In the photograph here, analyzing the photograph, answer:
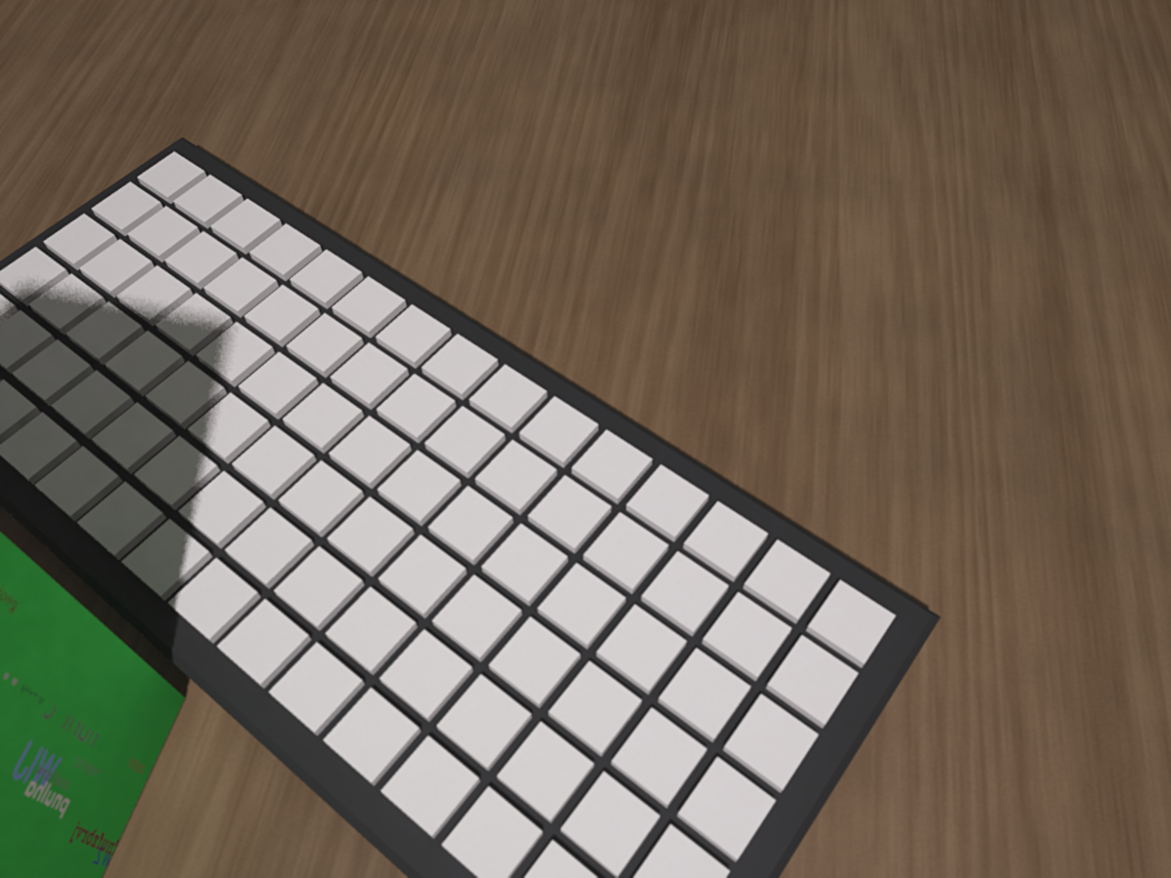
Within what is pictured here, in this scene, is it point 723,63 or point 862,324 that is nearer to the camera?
point 862,324

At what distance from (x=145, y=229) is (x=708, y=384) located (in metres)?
0.191

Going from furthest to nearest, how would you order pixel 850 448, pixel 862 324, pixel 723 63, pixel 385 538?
pixel 723 63 > pixel 862 324 > pixel 850 448 > pixel 385 538

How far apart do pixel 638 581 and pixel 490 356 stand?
0.278 ft

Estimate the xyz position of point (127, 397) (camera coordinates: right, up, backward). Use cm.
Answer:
(-13.4, 1.2, -28.7)

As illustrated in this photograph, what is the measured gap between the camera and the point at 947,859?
233 mm

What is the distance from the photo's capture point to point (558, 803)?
0.737ft

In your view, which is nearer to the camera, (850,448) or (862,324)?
(850,448)

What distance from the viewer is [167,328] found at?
0.301m

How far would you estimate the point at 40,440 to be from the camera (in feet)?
0.915

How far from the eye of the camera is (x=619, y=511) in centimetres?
26.9

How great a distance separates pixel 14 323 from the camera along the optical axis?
0.302 meters

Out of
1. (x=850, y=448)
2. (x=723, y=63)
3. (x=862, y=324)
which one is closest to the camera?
(x=850, y=448)

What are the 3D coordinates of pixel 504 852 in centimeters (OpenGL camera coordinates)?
(-1.8, -9.2, -21.9)

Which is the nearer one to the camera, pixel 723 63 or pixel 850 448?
pixel 850 448

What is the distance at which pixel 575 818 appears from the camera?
223 millimetres

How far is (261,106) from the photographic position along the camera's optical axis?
38.1 centimetres

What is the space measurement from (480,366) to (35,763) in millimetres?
151

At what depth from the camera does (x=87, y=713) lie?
21.3cm

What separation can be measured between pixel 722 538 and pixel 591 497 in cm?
3.7

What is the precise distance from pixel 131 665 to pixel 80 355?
0.384 feet

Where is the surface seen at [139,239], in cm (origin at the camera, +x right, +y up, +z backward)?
(-14.6, 6.5, -32.1)

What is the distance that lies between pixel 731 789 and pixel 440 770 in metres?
0.068
